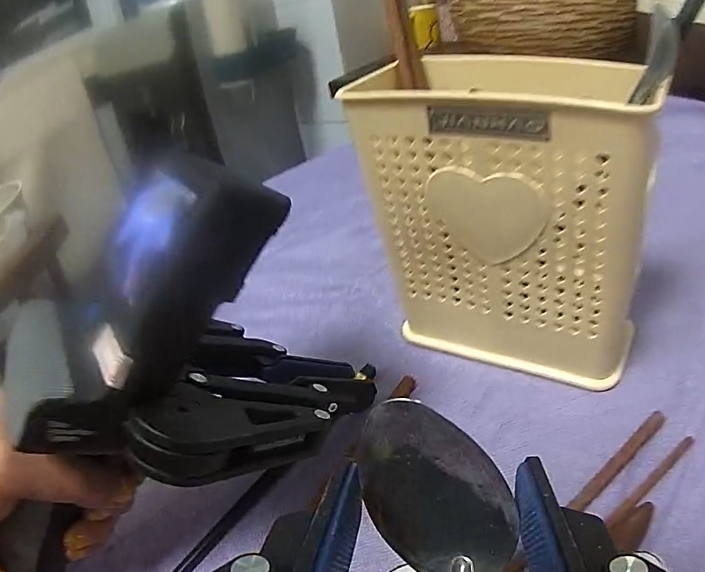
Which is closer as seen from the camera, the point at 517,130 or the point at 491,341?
the point at 517,130

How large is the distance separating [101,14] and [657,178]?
49.71 inches

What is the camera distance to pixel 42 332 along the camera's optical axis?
16.6 centimetres

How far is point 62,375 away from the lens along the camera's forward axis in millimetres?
146

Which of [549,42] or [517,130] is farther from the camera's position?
[549,42]

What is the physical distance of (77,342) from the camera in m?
0.159

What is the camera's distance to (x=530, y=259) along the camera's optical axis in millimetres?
223

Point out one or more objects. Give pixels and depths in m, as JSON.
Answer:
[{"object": "brown chopstick", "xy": [396, 14], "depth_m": 0.249}, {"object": "utensil holder", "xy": [512, 222], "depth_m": 0.214}, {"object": "metal utensil", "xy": [679, 31], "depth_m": 0.161}, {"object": "large metal spoon", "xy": [437, 497], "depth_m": 0.116}]

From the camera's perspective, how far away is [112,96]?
104.9 cm

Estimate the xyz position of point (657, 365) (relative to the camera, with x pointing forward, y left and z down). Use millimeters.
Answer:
(245, -168, 41)

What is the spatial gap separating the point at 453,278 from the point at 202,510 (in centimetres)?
18.2

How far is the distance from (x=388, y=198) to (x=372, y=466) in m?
0.155

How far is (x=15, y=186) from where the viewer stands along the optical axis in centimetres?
71.3

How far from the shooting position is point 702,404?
215 millimetres

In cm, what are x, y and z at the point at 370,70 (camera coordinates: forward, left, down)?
(101.9, -2.4, -45.7)

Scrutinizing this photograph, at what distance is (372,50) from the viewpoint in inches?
42.81

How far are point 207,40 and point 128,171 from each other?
1.450ft

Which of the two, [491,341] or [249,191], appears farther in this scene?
[491,341]
